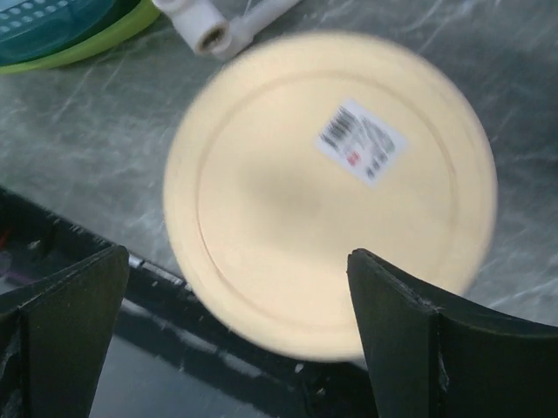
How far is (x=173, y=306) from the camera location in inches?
19.76

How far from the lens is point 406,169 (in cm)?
21.4

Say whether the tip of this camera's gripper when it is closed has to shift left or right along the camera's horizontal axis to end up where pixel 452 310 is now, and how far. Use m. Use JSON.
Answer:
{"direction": "right", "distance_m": 0.054}

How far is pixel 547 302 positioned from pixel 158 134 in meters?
0.508

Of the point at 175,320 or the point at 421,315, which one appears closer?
the point at 421,315

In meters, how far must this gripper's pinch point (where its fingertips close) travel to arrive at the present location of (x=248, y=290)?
0.088

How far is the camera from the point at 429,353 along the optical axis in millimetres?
83

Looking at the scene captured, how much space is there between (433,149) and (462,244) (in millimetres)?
54

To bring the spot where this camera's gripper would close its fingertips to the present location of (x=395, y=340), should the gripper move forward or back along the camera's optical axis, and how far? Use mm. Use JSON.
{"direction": "back", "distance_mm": 46}

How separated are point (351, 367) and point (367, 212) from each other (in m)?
0.331

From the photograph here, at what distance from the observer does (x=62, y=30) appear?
346 millimetres

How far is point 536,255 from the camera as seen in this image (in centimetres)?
44.8

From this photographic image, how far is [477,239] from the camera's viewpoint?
21.3 centimetres

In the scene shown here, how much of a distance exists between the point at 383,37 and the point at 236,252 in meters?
0.340

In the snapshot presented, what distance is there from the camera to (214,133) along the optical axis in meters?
0.224

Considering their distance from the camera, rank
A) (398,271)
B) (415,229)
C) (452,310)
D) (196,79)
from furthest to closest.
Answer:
(196,79)
(415,229)
(398,271)
(452,310)

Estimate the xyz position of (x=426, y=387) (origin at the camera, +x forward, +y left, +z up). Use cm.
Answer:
(8.5, -3.2, -3.9)

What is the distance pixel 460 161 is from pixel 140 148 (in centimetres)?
39.8

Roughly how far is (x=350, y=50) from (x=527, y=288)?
38.8 centimetres

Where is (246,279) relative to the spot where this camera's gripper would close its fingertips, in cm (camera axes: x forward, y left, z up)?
(8.2, 0.4, -2.5)

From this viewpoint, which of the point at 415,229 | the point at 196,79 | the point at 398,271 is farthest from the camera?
the point at 196,79

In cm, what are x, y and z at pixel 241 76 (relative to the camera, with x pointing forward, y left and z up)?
(21.9, 2.3, 7.8)

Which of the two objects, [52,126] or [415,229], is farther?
[52,126]

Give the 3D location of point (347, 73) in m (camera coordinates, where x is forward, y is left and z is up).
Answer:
(0.212, -0.038, 0.075)

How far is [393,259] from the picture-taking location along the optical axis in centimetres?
21.9

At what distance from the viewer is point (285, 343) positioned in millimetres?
230

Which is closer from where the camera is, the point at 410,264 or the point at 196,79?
the point at 410,264
